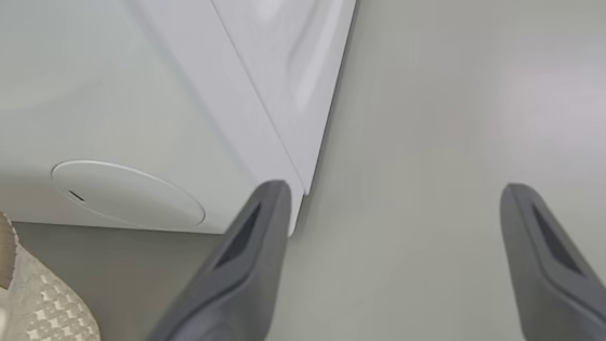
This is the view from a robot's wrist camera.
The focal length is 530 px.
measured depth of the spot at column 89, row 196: 0.42 m
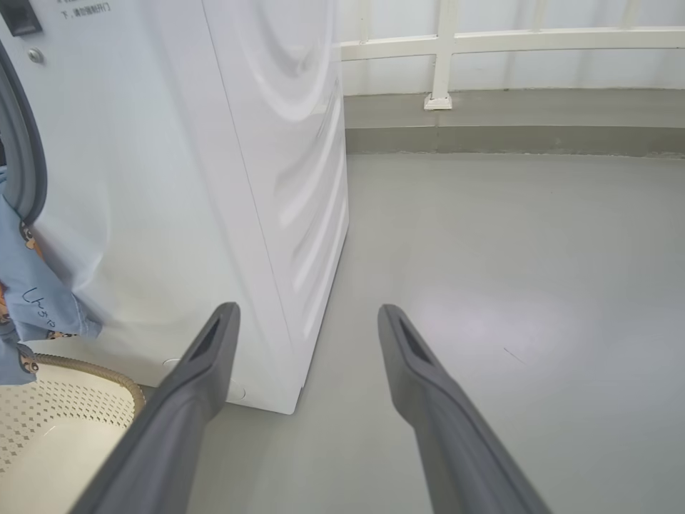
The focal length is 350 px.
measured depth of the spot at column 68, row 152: 0.22 m
